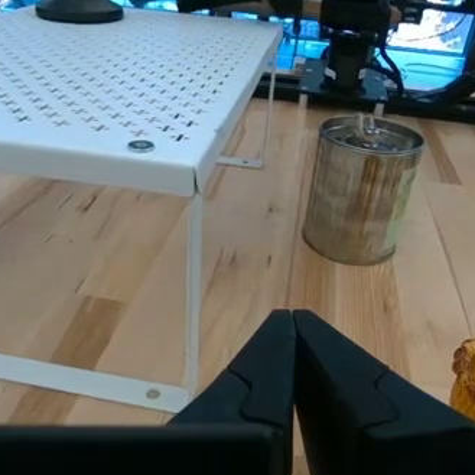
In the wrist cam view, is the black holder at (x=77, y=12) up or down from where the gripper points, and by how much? Up: 0.111 m.
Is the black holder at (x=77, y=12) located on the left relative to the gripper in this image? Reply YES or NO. YES.
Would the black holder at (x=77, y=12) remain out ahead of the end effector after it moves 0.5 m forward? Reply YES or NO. NO.
